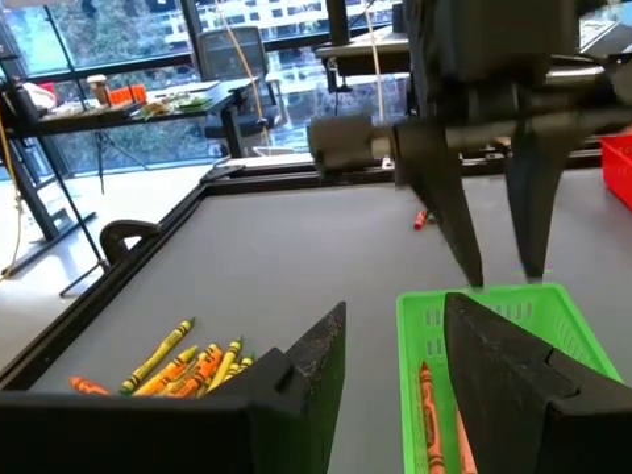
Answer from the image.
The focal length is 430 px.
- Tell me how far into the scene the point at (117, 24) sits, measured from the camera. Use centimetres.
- 322.2 centimetres
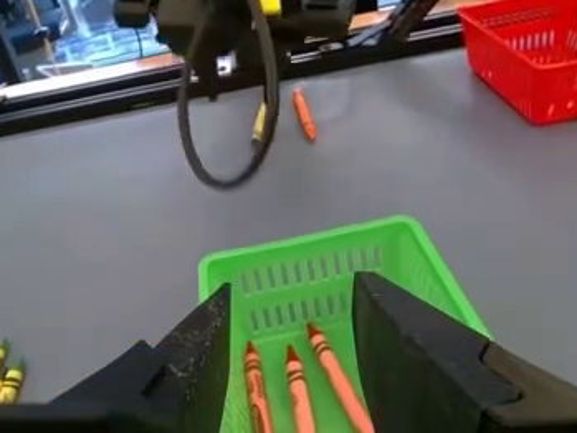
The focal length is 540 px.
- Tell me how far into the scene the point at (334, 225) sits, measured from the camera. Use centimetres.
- 37.5 centimetres
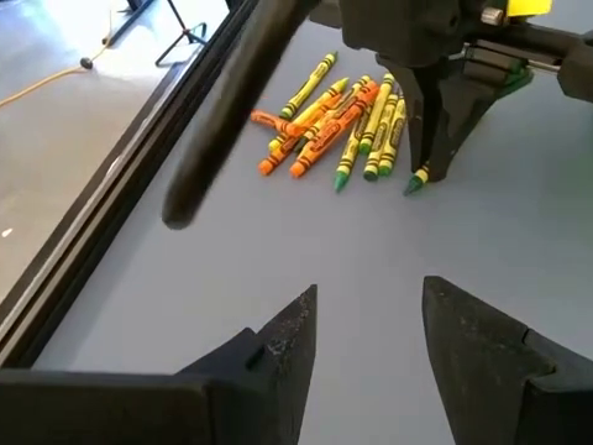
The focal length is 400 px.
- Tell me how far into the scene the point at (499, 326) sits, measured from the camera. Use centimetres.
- 7.0 centimetres
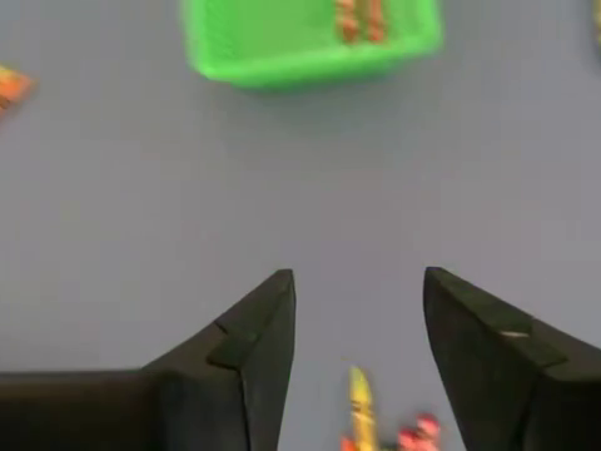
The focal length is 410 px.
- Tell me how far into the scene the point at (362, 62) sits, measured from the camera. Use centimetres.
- 19.3 centimetres
